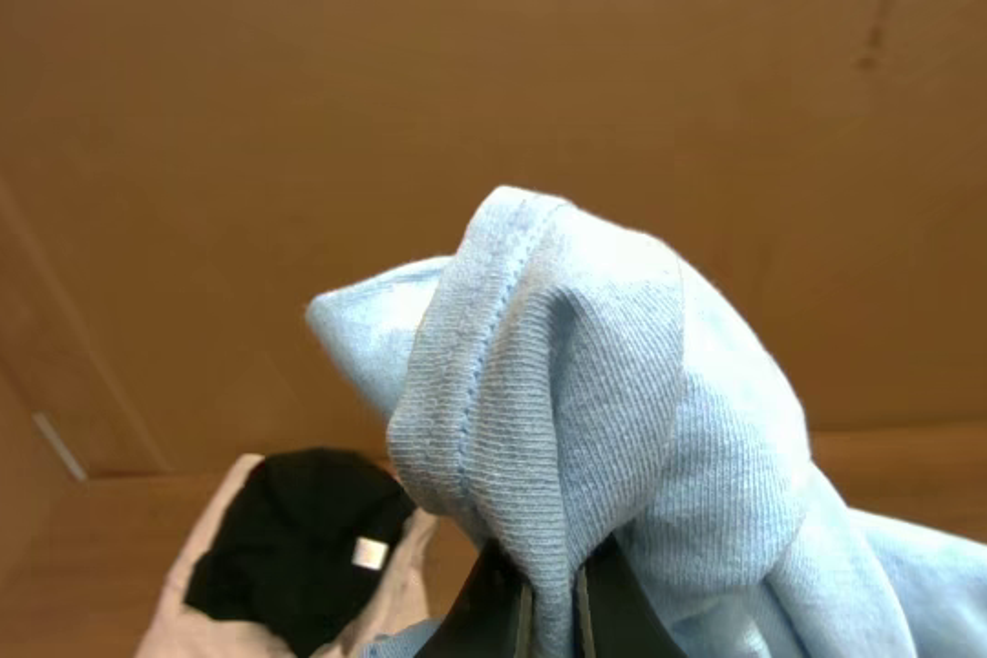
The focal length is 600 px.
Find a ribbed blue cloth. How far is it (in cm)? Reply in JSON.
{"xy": [567, 371], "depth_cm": 8.2}
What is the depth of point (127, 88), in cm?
53.1
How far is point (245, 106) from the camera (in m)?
0.552
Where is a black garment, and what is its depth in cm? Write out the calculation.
Location: (278, 578)
Edge pixels: (260, 622), (351, 453)
Apparent span = sqrt((351 - 260)^2 + (622 - 453)^2) = 192 px
True span ≈ 19.8 cm
Distance = focal length * true span / apparent span = 600 * 19.8 / 192 = 61.9 cm
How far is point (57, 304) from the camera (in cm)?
65.1
